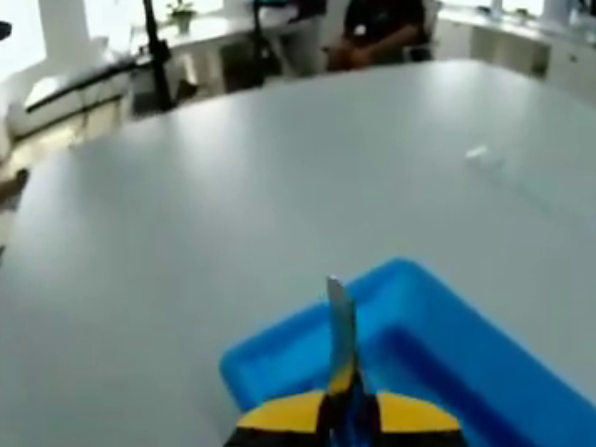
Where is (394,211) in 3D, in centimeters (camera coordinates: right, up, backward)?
(9.0, 1.1, -32.5)

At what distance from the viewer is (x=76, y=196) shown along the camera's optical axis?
0.407m

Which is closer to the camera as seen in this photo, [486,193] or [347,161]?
[486,193]

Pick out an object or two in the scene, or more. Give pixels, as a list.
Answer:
- tweezers (339, 330)

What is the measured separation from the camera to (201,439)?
0.172 metres

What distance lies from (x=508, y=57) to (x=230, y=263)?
3267mm

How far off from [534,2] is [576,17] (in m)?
1.403

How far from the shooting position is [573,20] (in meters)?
3.080

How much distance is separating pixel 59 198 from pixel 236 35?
1.746m

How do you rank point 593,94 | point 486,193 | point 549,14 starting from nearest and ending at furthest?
point 486,193, point 593,94, point 549,14

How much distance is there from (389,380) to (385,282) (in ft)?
0.197

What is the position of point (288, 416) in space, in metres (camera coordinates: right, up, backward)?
(-0.004, -0.051, -0.084)

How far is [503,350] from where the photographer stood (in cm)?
14.8

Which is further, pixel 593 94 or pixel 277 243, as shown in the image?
pixel 593 94

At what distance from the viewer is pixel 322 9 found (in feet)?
6.738

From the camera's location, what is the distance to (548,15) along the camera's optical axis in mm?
4064

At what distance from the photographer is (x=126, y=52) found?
61.9 centimetres

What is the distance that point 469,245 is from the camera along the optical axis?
0.913ft
